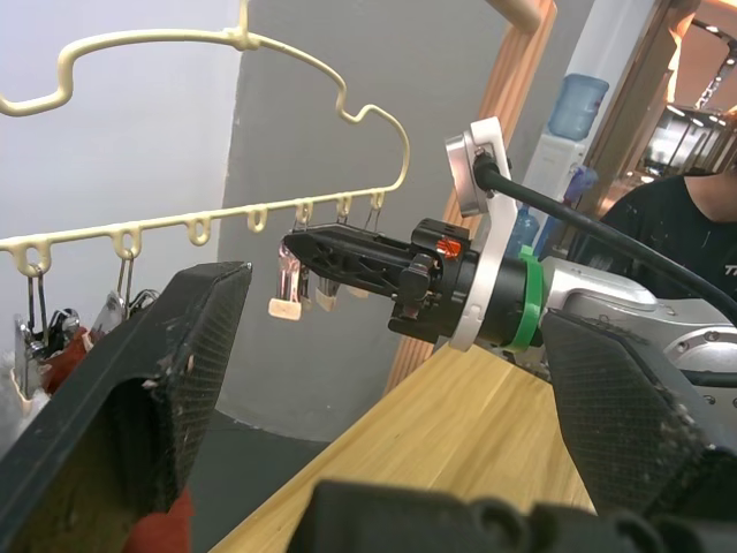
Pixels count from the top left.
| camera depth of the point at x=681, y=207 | 0.876 m |
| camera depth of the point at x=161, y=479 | 0.068 m |
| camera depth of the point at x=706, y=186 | 0.859 m |
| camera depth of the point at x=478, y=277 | 0.215 m |
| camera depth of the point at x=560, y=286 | 0.212 m |
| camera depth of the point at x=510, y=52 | 0.460 m |
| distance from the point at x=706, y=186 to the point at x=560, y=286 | 0.876 m |
